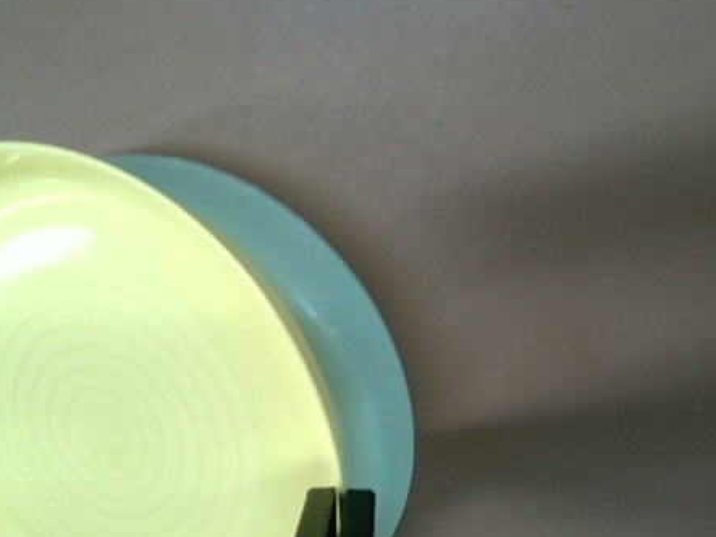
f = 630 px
Report the depth value at the surface at column 99, row 130. Reply in plain English.
That's 21.3 centimeters.
dist the surface at column 540, row 122 to the green plate at column 351, row 350? Reply in plain English.
Somewhere around 8.3 centimeters.
How much distance separates the camera from the green plate at column 351, row 350? Reply in plain English.
It's 18.4 centimeters away.
Please tell me the depth of the yellow plate at column 92, row 398 as seen from the camera. Reply in plain English.
Depth: 17.9 centimeters.
What is the direct line distance between the yellow plate at column 92, row 398 and the surface at column 99, row 130? Reply in plain English.
Looks like 9.0 centimeters.
The surface at column 291, row 282 and the surface at column 88, row 202: distance? Reply in plain English.
Roughly 5.7 centimeters.
What's the 3D distance the surface at column 149, row 269 to the surface at column 349, row 28? Reply in plain English.
They're about 8.6 centimeters apart.
Please report the distance between the lens and the surface at column 291, row 282. Reply in plain English.
I'd say 18.0 centimeters.
